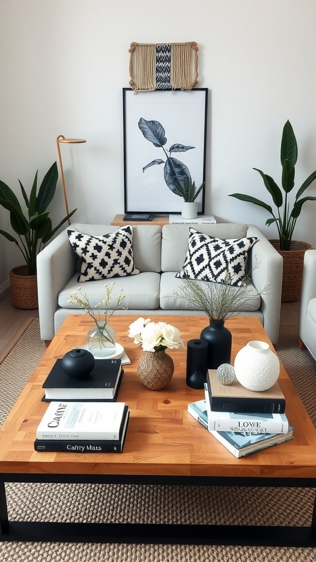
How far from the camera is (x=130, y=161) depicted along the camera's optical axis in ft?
13.2

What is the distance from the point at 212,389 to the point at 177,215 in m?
2.53

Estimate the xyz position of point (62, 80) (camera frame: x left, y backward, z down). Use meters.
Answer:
(0.74, -3.90, -1.56)

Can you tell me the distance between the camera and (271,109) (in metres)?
3.90

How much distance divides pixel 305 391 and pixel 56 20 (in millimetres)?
3185

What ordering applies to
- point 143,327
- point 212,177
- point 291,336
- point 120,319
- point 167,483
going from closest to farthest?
1. point 167,483
2. point 143,327
3. point 120,319
4. point 291,336
5. point 212,177

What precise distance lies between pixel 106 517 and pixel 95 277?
171 centimetres

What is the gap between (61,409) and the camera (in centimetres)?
168

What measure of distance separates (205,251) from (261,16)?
1.87m

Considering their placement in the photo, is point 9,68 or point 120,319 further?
point 9,68

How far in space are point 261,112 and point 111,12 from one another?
1.35m

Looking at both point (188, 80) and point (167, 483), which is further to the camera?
point (188, 80)

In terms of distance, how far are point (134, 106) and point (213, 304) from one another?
234cm

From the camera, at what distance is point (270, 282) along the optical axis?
2969 mm

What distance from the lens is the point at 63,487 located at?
1.97 meters

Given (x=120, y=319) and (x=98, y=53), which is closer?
(x=120, y=319)

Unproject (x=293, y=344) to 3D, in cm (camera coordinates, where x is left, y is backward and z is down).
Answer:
(-88, -325, 41)

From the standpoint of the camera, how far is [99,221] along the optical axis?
421 cm

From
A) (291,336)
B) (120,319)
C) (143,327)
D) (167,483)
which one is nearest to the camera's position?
(167,483)

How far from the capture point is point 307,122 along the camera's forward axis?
3.92 m

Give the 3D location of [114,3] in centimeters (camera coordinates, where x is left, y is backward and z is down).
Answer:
(32, -372, -206)

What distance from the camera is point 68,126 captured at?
3.99 metres

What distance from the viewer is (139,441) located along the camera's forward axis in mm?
1607
